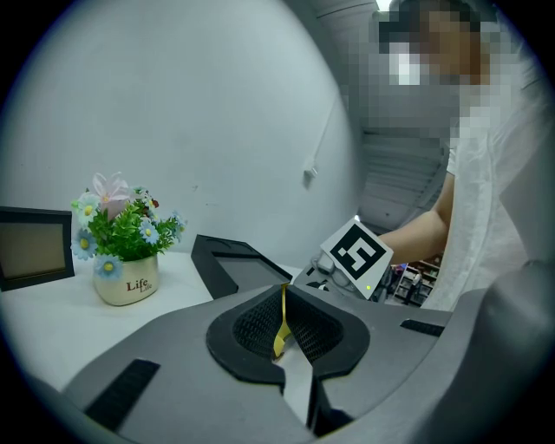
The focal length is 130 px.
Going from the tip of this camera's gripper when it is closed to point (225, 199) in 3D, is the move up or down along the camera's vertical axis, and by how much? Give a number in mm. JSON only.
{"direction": "up", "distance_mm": 135}

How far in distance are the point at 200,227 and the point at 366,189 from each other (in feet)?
10.621

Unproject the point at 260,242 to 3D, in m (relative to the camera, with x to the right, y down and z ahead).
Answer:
(-0.095, 0.103, 0.640)

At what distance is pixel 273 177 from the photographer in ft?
1.901

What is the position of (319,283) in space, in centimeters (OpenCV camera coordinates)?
(6.2, 9.6, 18.8)

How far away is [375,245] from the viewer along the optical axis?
13.1 cm

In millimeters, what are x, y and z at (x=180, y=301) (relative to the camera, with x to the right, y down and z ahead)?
(-190, 153, 194)

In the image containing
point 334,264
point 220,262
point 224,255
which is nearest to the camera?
point 334,264

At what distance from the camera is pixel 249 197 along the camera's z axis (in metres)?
0.520

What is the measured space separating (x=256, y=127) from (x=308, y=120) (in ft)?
1.222

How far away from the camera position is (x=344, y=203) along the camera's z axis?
1481mm

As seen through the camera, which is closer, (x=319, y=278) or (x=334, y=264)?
(x=334, y=264)

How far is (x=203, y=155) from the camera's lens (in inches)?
13.59

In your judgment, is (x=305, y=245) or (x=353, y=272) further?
(x=305, y=245)

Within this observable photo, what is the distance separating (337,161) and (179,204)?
1.162 metres

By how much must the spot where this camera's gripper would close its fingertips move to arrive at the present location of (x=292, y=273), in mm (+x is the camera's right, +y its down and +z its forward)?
(52, 189, 474)

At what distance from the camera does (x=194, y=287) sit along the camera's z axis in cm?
25.2

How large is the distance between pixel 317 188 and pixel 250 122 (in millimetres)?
632

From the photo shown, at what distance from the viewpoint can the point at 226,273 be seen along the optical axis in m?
0.239

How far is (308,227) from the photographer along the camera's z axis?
3.168ft

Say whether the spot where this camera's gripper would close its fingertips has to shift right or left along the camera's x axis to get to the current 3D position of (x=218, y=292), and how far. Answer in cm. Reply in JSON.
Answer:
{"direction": "left", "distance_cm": 13.5}

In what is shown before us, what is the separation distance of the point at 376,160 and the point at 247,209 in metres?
2.371

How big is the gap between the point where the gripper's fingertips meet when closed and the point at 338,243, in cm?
9.2

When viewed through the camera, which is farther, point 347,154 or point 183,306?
point 347,154

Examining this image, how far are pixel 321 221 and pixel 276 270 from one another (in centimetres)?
80.4

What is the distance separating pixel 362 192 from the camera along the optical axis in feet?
6.949

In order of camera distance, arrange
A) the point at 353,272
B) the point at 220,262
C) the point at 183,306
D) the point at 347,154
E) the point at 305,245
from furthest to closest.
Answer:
1. the point at 347,154
2. the point at 305,245
3. the point at 220,262
4. the point at 183,306
5. the point at 353,272
